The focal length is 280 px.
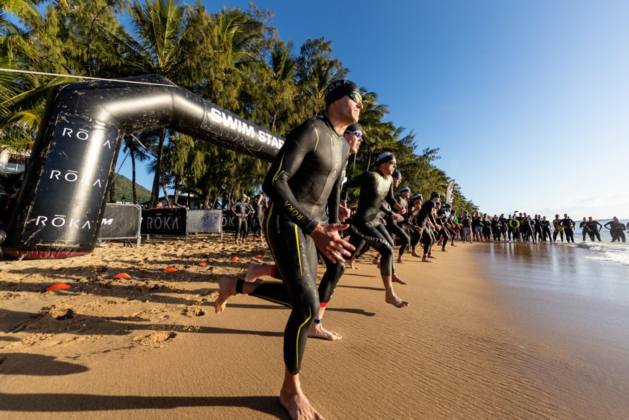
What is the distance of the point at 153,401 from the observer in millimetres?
1564

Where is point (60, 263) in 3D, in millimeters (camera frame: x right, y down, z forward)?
(-4924, 1029, 5426)

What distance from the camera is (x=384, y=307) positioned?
3.30 meters

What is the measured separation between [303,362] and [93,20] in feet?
56.0

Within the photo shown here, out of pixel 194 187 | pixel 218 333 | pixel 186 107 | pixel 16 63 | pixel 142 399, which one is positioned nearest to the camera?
pixel 142 399

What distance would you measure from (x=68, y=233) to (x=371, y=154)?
28229 mm

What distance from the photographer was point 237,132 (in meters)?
5.79

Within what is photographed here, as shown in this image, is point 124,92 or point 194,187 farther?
point 194,187

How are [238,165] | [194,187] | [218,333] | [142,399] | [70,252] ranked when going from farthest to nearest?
1. [194,187]
2. [238,165]
3. [70,252]
4. [218,333]
5. [142,399]

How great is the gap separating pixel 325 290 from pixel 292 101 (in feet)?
61.6

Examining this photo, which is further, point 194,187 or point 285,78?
point 194,187

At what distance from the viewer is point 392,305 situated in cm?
335

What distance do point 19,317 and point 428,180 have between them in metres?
36.4

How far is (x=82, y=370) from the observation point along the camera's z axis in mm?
1876

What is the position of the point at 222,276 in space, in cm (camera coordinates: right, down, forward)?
(-75, 55, 230)

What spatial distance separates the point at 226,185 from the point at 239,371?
2113 centimetres

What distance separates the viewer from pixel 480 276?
5373mm

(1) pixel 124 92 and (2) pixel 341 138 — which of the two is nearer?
(2) pixel 341 138

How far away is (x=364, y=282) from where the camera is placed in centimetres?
470

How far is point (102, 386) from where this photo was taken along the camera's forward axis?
170 cm

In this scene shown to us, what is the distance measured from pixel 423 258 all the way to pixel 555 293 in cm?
347

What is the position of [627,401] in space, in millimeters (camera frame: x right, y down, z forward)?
(1750, 1068, 1550)

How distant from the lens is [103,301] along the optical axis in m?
3.29
